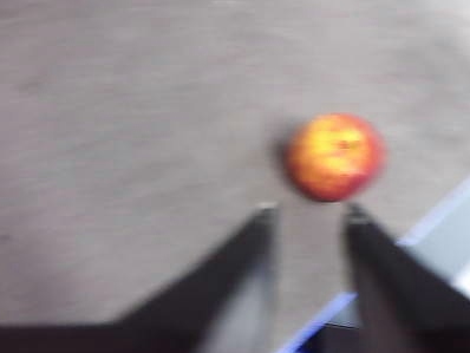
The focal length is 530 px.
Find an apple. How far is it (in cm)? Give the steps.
Location: (334, 154)
Endpoints: (300, 189), (367, 122)
Size in pixels = √((367 − 300)² + (189 − 122)²) = 95 px
Real size ≈ 7.9 cm
Distance from the camera = focal length × real size ÷ size in pixels = 530 × 7.9 ÷ 95 = 44.1 cm
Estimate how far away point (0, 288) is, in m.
0.30
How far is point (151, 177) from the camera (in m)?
0.39
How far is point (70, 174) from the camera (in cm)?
35.8
